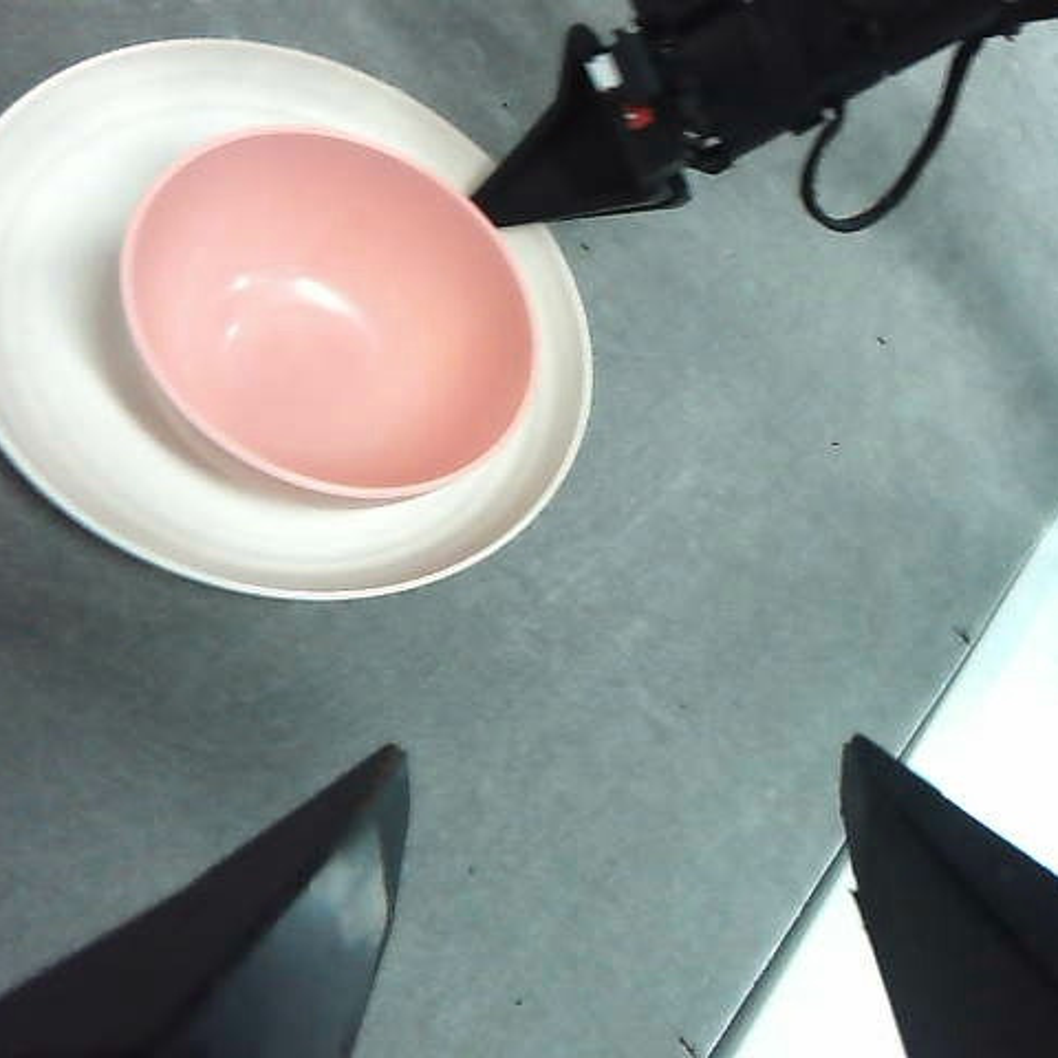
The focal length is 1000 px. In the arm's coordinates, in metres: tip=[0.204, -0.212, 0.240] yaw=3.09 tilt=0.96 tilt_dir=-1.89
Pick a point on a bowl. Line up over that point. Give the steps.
Bowl: pixel (329, 309)
Where the gripper would land: (373, 993)
Gap right in the image ≈ -0.051 m
Gap up in the image ≈ 0.230 m
Image right, in the arm's axes = (cos(yaw), sin(yaw)) = (cos(3.09), sin(3.09)) = (-0.999, 0.052)
Image up, in the arm's axes = (-sin(yaw), cos(yaw)) = (-0.052, -0.999)
Move = gap right × image right + gap up × image up = -0.051 × (-0.999, 0.052) + 0.230 × (-0.052, -0.999) = (0.039, -0.232) m
New position = tip + move = (0.204, -0.212) + (0.039, -0.232) = (0.243, -0.444) m
Length of the move = √(0.039² + (-0.232)²) = 0.235 m
Lined up to begin with (within 0.02 m)? 0.235 ≥ 0.02, so no
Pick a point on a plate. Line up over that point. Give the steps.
Plate: pixel (40, 375)
Where the gripper would land: (373, 993)
Gap right in the image ≈ -0.132 m
Gap up in the image ≈ 0.170 m
Image right, in the arm's axes = (cos(yaw), sin(yaw)) = (cos(3.09), sin(3.09)) = (-0.999, 0.052)
Image up, in the arm's axes = (-sin(yaw), cos(yaw)) = (-0.052, -0.999)
Move = gap right × image right + gap up × image up = -0.132 × (-0.999, 0.052) + 0.170 × (-0.052, -0.999) = (0.123, -0.177) m
New position = tip + move = (0.204, -0.212) + (0.123, -0.177) = (0.327, -0.389) m
Length of the move = √(0.123² + (-0.177)²) = 0.216 m
Lined up to begin with (within 0.02 m)? 0.216 ≥ 0.02, so no
